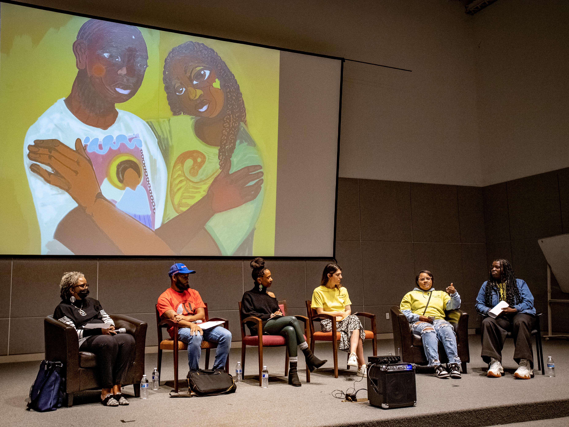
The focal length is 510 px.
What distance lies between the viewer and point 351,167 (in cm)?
720

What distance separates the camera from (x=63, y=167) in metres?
5.31

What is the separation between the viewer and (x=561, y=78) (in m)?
6.91

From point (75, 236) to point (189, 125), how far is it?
1747 millimetres

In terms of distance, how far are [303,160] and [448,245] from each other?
2.69 meters

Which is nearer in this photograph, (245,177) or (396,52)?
(245,177)

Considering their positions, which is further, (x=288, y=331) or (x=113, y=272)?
(x=113, y=272)

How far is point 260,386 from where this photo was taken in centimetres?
391

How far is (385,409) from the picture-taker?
10.4 ft

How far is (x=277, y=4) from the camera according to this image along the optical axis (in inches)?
273

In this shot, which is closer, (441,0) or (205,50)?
(205,50)

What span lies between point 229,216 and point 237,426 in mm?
3486

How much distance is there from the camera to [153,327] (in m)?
5.87

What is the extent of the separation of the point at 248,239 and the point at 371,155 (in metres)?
2.34

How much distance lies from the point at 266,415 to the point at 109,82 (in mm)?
4062

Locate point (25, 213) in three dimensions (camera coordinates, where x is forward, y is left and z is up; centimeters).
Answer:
(519, 261, 0)

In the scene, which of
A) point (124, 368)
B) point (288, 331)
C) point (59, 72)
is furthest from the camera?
point (59, 72)

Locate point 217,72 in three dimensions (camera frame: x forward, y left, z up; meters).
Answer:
(6.08, 0.79, 1.66)

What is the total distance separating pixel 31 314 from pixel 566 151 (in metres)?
6.82

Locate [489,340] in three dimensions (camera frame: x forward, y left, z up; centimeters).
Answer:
(425, -169, -105)

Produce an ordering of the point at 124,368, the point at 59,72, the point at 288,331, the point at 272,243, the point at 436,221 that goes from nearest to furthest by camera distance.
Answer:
the point at 124,368 → the point at 288,331 → the point at 59,72 → the point at 272,243 → the point at 436,221

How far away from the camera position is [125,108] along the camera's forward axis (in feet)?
18.4

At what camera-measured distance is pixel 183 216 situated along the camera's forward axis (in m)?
5.85
